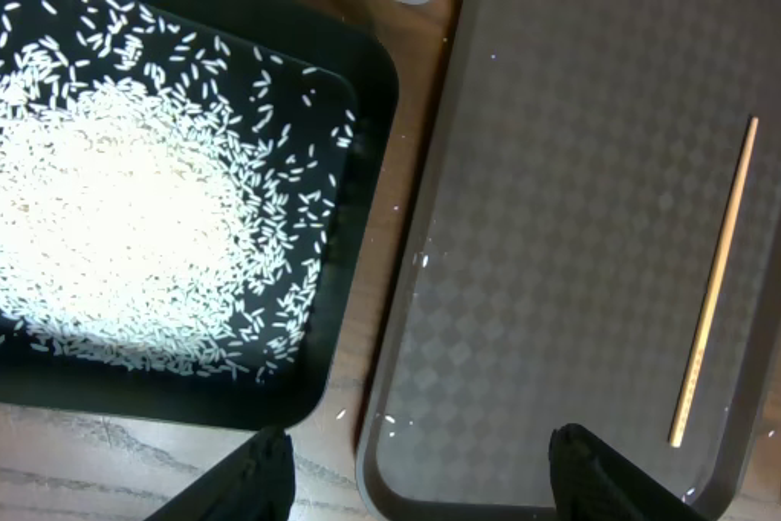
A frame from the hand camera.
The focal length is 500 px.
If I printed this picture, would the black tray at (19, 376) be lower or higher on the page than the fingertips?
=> higher
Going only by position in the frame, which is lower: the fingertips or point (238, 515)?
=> point (238, 515)
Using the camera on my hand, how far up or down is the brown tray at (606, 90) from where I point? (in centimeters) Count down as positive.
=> -4.0
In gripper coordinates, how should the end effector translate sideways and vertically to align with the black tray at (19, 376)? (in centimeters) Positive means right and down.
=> -17.1, 5.9
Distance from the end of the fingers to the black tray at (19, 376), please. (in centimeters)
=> 20.6
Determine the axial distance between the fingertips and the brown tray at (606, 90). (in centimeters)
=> 25.5
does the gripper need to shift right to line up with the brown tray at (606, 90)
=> yes
